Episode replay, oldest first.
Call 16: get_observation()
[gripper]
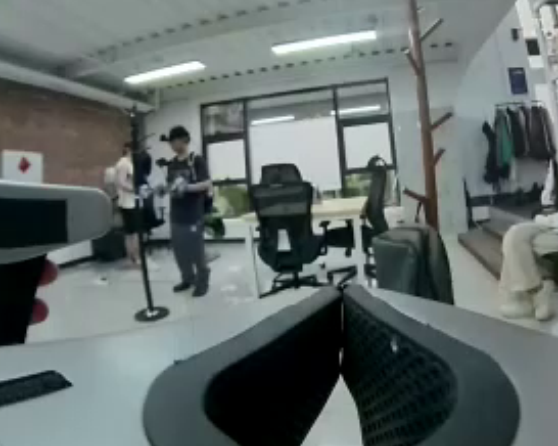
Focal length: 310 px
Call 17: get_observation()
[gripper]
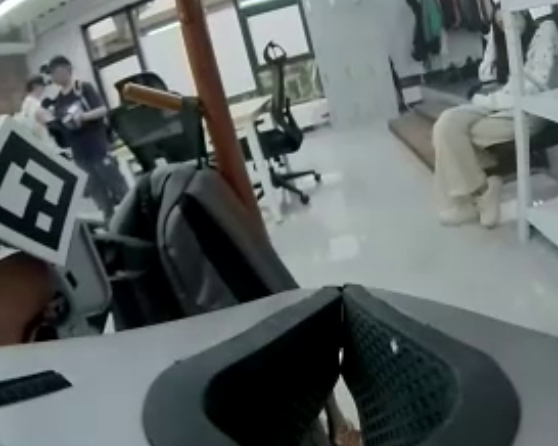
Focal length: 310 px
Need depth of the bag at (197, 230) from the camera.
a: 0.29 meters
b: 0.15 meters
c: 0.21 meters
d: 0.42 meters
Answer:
a: 0.29 meters
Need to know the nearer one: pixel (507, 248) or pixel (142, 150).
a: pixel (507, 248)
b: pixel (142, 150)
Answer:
a: pixel (507, 248)
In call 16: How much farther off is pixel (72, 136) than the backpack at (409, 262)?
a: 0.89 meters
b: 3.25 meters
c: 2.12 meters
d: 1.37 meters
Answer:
b: 3.25 meters
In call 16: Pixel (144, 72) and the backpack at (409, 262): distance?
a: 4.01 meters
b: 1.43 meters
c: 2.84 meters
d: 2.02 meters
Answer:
a: 4.01 meters
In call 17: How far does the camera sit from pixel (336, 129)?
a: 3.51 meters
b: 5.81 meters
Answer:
a: 3.51 meters
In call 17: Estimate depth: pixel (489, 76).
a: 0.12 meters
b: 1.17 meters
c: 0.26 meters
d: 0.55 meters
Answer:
b: 1.17 meters
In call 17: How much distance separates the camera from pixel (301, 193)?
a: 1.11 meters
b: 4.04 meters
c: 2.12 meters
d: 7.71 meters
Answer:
c: 2.12 meters
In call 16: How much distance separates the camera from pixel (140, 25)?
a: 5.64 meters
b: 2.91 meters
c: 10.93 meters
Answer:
b: 2.91 meters
